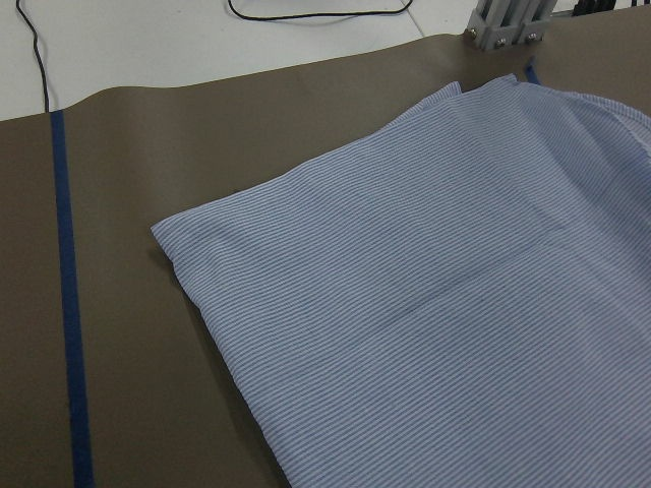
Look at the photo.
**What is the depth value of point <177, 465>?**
10 inches

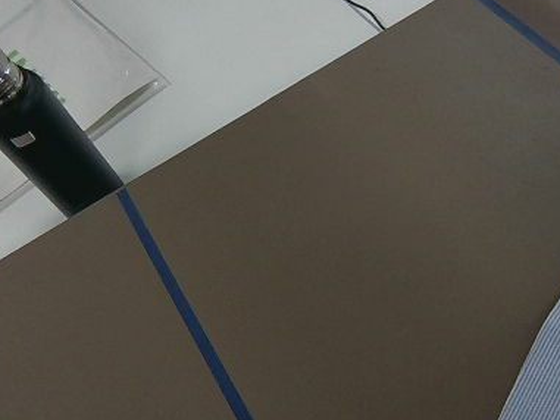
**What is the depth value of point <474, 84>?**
24 inches

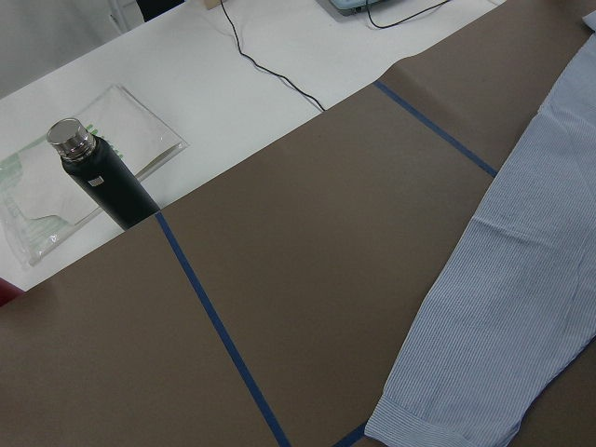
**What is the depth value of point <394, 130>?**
25 inches

